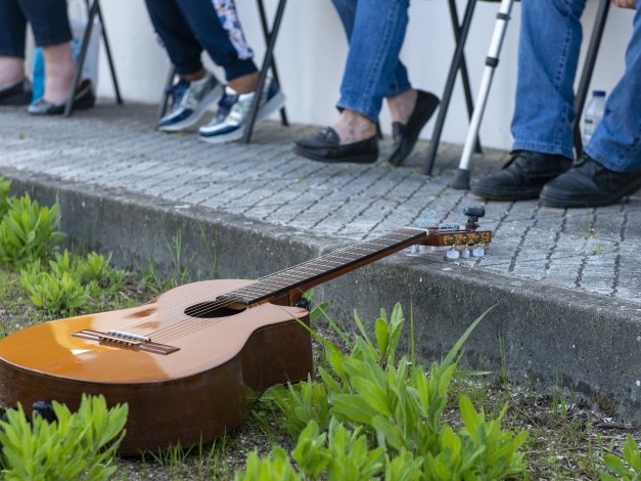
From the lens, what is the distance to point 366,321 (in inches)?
84.3

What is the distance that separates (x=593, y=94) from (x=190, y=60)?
5.57 feet

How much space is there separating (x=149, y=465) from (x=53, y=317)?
0.76m

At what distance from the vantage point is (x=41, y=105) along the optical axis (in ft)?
14.9

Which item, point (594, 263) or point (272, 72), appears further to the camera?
point (272, 72)

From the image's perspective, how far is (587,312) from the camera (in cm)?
177

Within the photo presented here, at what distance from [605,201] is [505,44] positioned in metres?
1.20

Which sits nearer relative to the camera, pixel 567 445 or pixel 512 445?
pixel 512 445

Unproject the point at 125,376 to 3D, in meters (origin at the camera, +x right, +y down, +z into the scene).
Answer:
(-0.30, 0.21, 1.49)

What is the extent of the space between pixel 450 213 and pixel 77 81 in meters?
2.49

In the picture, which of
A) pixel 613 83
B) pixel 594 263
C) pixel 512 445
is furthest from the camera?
pixel 613 83

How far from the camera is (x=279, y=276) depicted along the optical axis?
189 cm

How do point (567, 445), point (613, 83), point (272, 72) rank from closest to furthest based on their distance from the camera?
point (567, 445), point (613, 83), point (272, 72)

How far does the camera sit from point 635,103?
8.27 feet

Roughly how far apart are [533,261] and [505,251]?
99 mm

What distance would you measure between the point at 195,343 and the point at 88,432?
33 centimetres

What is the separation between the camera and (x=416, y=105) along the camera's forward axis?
3408 millimetres

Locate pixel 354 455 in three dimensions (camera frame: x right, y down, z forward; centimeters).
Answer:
(4, 28, 127)

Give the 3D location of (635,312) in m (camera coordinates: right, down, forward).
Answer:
(0.55, 0.13, 1.74)

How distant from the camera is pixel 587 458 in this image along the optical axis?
1.59 meters

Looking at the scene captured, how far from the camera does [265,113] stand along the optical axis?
155 inches

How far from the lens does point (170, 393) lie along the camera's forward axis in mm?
1497

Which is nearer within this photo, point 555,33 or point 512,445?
point 512,445
